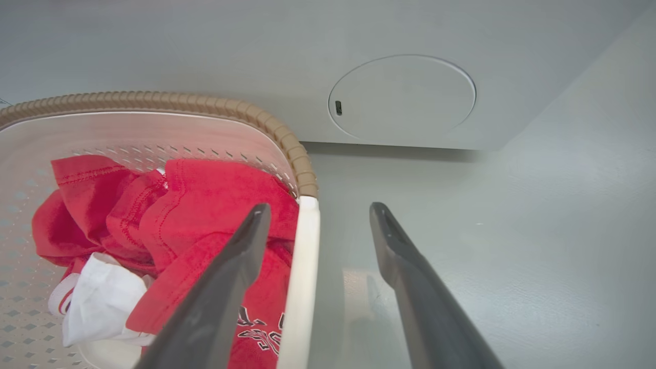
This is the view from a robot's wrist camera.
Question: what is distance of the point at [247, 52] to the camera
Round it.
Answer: 14 centimeters.

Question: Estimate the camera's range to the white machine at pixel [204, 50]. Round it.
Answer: 15 centimeters.

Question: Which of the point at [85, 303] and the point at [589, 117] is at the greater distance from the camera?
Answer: The point at [589, 117].

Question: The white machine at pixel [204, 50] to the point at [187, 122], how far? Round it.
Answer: 5 centimeters.

